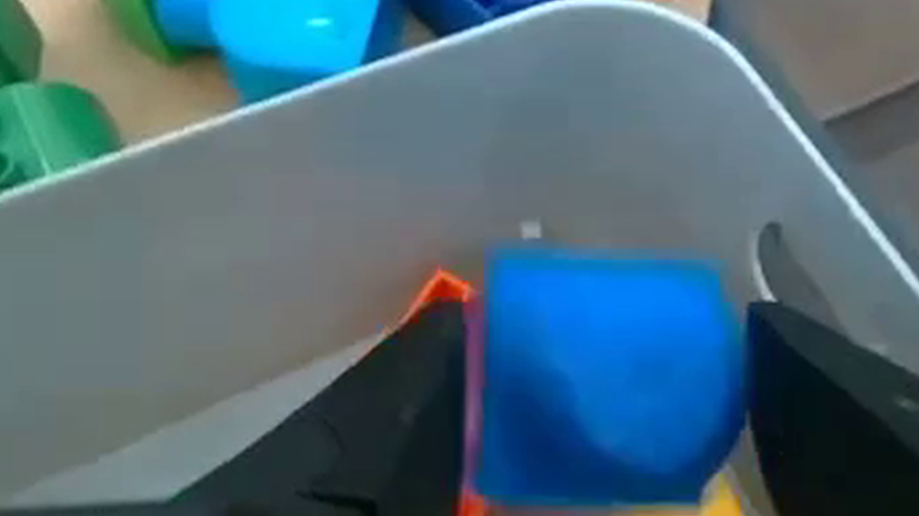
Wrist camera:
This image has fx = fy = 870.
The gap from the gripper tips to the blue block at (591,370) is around 0.015m.
